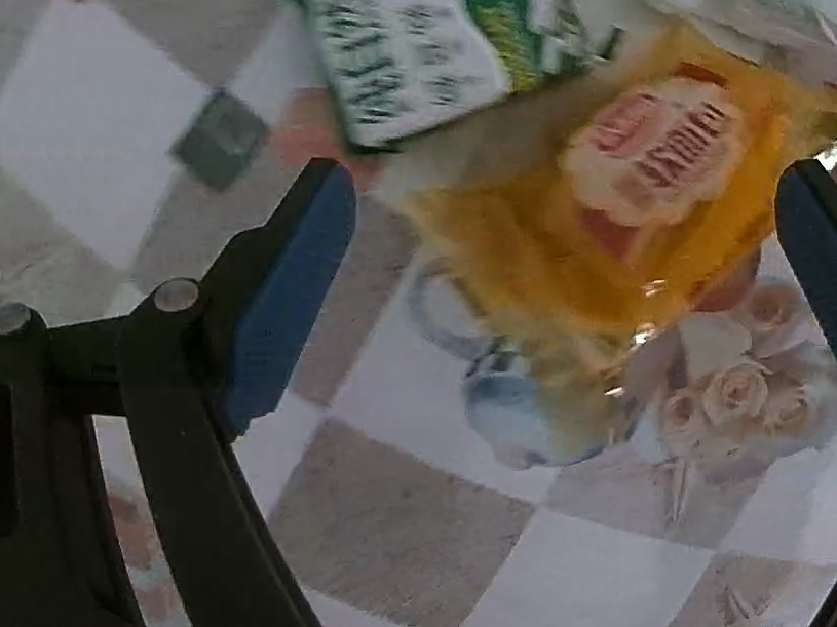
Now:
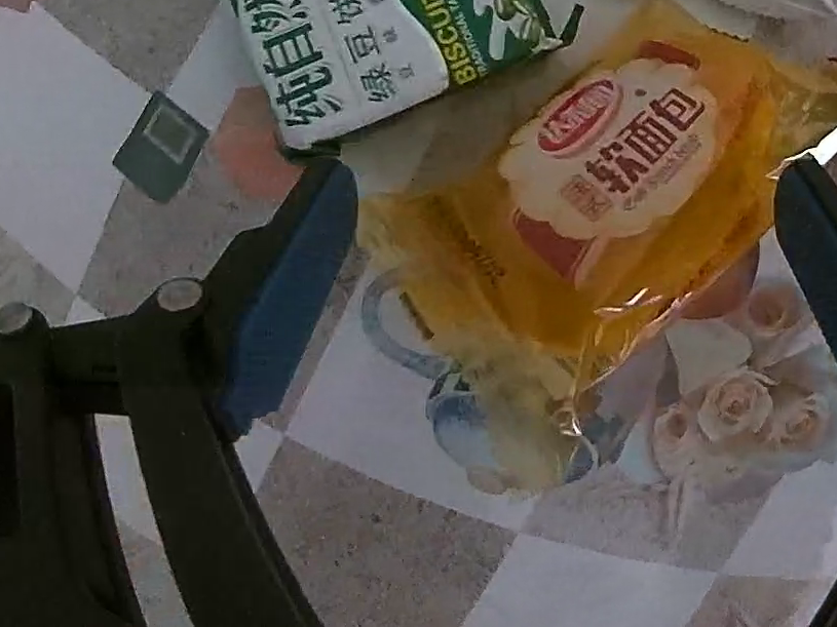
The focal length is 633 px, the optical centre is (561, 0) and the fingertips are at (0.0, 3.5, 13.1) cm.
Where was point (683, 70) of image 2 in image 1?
[712, 87]
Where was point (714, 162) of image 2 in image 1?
[738, 166]
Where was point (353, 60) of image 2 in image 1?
[423, 67]
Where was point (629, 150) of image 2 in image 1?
[670, 152]
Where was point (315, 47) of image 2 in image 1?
[387, 54]
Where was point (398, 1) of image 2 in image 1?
[464, 17]
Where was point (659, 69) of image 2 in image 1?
[691, 85]
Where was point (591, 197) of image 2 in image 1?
[640, 191]
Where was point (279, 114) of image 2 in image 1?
[350, 113]
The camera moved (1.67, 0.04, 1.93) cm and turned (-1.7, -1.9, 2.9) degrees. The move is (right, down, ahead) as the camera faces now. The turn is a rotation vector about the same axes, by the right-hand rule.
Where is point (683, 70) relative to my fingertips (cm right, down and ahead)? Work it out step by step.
In image 1: (712, 87)
Lens distortion: small
Without the rotation = (712, 87) rotated by (1.7, 1.9, -2.9) degrees = (738, 60)
Parallax in x = 738 - 683 = 55 px
Pixels from centre = 738 - 561 = 177 px
Depth = (focal length * move right - pixels from centre * move ahead) / parallax = (633 * 1.67 - 177 * 1.93) / 55 = (1057.11 - 341.61) / 55 = 715.5 / 55 = 13.0 cm
Right of the camera = (x - centre x) * depth / focal length = (683 - 561) * 13.0 / 633 = 2.5 cm
Down from the camera = (y - centre y) * depth / focal length = (70 - 0) * 13.0 / 633 = 1.4 cm
Offset = (right, down, depth) - fingertips = (2.5, 1.4, 13.0) - (0.0, 3.5, 13.1) = (2.5, -2.1, -0.1) cm
Between the fingers? no
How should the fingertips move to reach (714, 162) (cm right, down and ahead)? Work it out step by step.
In image 1: (738, 166)
Lens distortion: too large to triangulate
Depth by eye ≈ 11.1 cm
Right of the camera ≈ 2.8 cm
Down from the camera ≈ 3.0 cm
Offset = (right, down, depth) - fingertips = (2.8, 3.0, 11.1) - (0.0, 3.5, 13.1) = (2.8, -0.5, -2.0) cm
Between the fingers? maybe
